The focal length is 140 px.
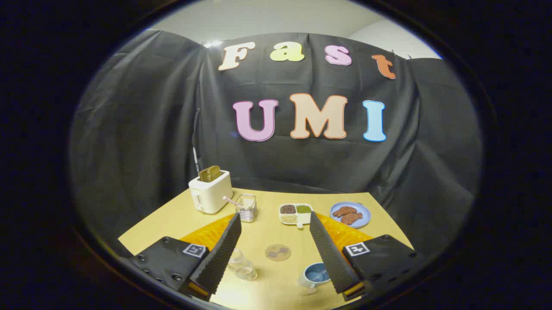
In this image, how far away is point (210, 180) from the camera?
1.738 ft

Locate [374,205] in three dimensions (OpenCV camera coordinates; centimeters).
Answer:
(48.0, 26.2, 57.3)

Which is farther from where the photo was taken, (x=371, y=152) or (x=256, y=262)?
(x=371, y=152)

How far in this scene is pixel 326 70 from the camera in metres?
0.675

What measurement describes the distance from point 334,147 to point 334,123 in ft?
0.535

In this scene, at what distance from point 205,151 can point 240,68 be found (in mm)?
699

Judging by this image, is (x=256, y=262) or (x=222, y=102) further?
(x=222, y=102)

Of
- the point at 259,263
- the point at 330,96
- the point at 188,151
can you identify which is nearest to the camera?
the point at 259,263

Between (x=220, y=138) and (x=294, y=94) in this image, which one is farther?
(x=220, y=138)

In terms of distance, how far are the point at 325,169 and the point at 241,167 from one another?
52.8 centimetres

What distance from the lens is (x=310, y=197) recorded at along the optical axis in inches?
26.93

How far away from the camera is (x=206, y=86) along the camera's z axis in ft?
2.507

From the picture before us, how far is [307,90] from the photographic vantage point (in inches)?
28.53

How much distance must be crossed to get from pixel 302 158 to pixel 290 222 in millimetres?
463

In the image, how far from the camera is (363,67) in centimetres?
63.0

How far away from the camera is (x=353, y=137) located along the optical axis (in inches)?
30.50

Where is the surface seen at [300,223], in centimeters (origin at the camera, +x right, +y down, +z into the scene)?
(7.8, 27.1, 48.1)

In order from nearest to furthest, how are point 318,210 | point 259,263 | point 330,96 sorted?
point 259,263
point 318,210
point 330,96

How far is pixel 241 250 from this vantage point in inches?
13.68

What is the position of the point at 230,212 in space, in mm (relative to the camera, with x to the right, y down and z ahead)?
(-209, 254, 534)

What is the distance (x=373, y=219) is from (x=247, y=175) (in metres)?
0.778

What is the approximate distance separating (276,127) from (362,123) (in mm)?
541

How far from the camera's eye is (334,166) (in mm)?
826
